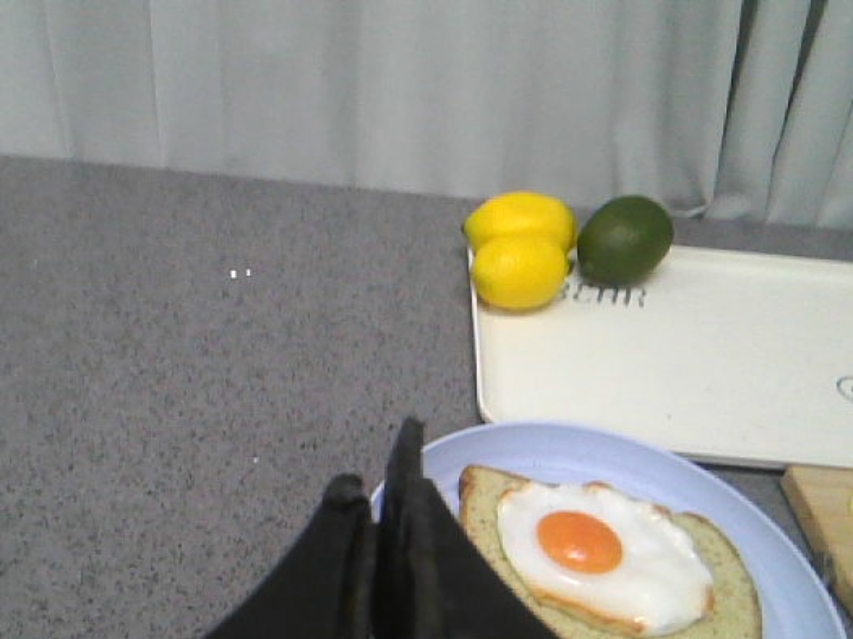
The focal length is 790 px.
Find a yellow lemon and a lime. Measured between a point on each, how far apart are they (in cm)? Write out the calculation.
Yellow lemon: at (521, 271), depth: about 57.3 cm
Lime: at (625, 239), depth: about 61.0 cm
Offset in the image plane: about 9.0 cm
Depth offset = 61.0 - 57.3 = 3.7 cm
Total distance = sqrt(offset in the image plane^2 + depth offset^2) = sqrt(9.0^2 + 3.7^2) = 9.7 cm
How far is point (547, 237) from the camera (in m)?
0.597
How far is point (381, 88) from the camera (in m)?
0.711
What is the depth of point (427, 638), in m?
0.078
